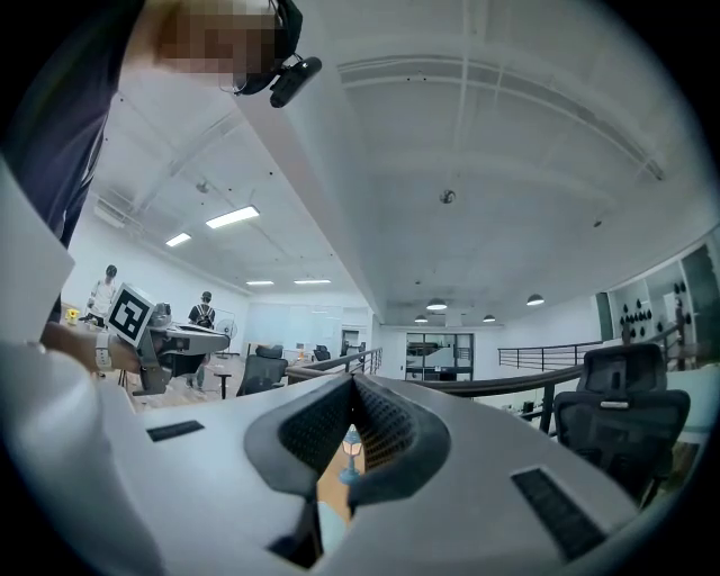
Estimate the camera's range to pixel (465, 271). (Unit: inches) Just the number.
165.0
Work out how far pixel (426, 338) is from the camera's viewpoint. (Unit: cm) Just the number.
630.5
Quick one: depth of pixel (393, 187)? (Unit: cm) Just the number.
234.9
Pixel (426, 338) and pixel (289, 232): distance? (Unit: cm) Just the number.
598.1
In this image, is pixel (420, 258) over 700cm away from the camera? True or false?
False.
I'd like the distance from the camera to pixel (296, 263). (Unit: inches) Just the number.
187.7
